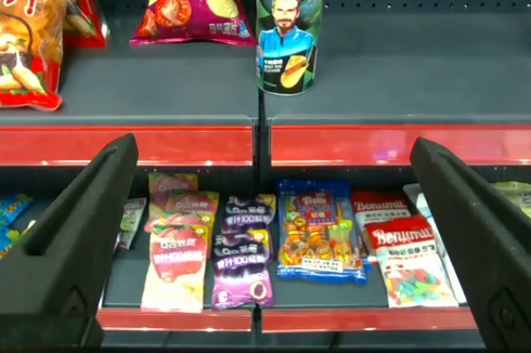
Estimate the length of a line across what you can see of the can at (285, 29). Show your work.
Real span ≈ 5.9 cm
Edges: (257, 29), (319, 29)
Span in pixels = 319 - 257 = 62 px
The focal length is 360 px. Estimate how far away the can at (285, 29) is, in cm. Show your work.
Depth = focal length · real span / span in pixels = 360 · 5.9 / 62 = 34.3 cm
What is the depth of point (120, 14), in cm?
55.6
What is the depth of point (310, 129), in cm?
33.8
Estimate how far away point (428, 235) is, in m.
0.680
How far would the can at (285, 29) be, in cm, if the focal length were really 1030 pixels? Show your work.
Depth = focal length · real span / span in pixels = 1030 · 5.9 / 62 = 98.0 cm
